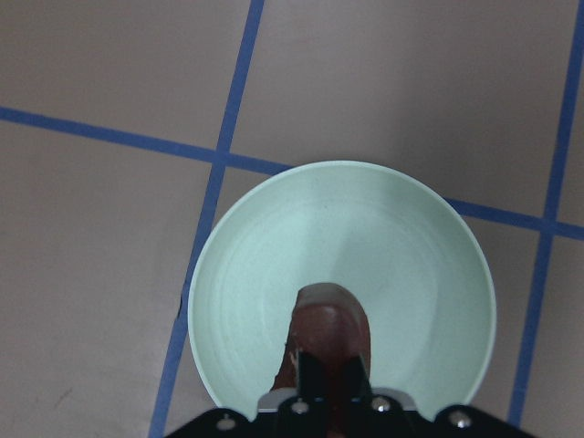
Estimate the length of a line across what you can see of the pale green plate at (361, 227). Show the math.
Physical size ≈ 19.7 cm
Opposite edges: (190, 290), (493, 289)
Size in pixels = √((493 - 190)² + (290 - 289)²) = 303 px
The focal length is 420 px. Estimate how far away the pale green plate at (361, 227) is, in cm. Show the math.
Distance = focal length × physical size / size in pixels = 420 × 19.7 / 303 = 27.3 cm
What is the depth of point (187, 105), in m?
0.31
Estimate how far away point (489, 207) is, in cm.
30.2
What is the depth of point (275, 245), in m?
0.30
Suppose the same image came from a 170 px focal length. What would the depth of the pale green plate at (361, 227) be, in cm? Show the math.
Distance = focal length × physical size / size in pixels = 170 × 19.7 / 303 = 11.1 cm
